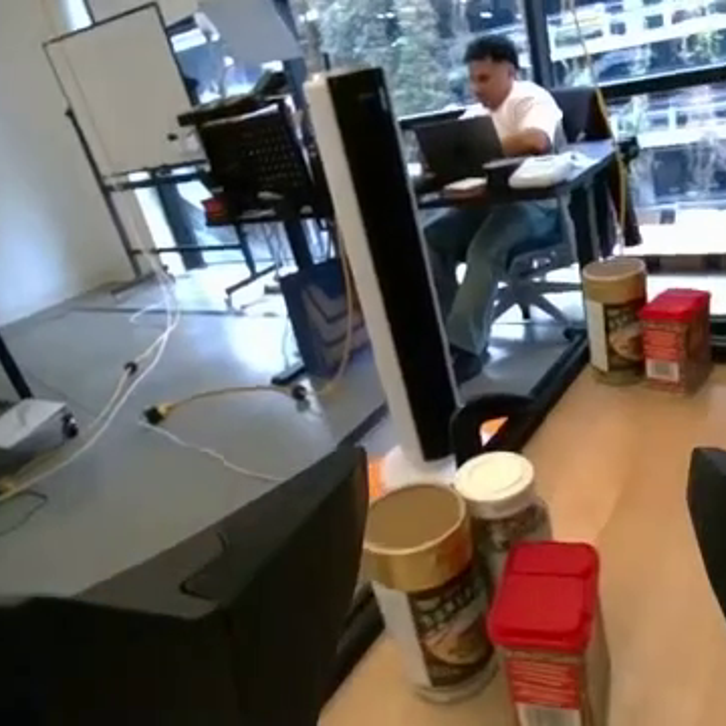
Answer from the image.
> Measure how far the tan-brown-lidded jar located at column 420, row 563 is from the gripper's fingertips.
[1] 68 in
[2] 34 in
[3] 9 in
[4] 17 in
3
> Forward gap along the tool axis between gripper tips and the red lid located at column 545, row 597?
[1] 17 in
[2] 10 in
[3] 6 in
3
> How far away along the pointing direction is the white-lidded jar located at column 497, row 474 from the gripper fingertips?
[1] 15 in
[2] 9 in
2
